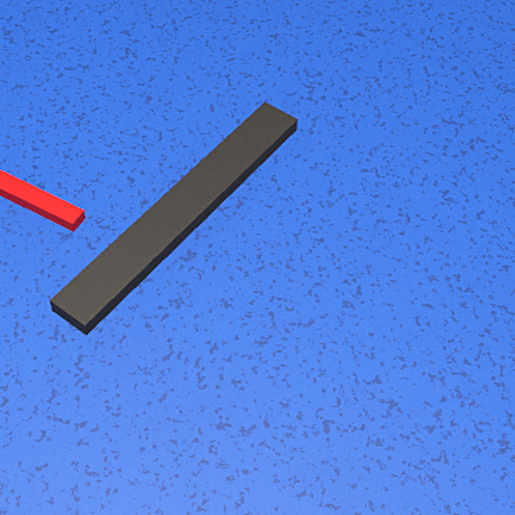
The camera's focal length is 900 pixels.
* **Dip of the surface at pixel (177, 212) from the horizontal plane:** 0 deg
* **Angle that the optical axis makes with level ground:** 53 deg
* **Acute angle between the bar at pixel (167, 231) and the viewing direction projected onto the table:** 31 deg
